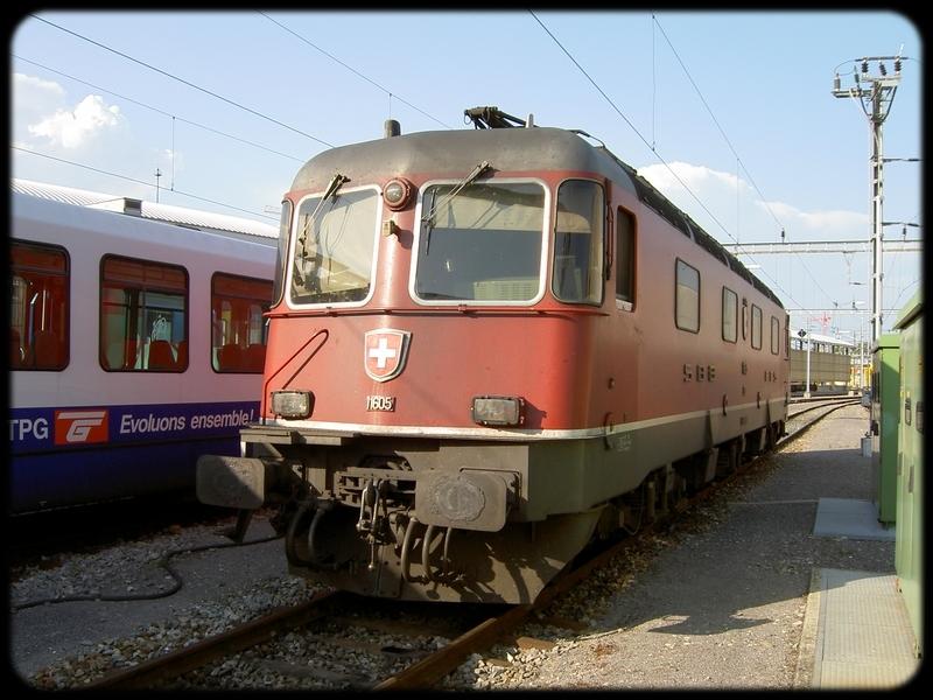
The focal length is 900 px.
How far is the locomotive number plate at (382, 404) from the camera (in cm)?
650.1
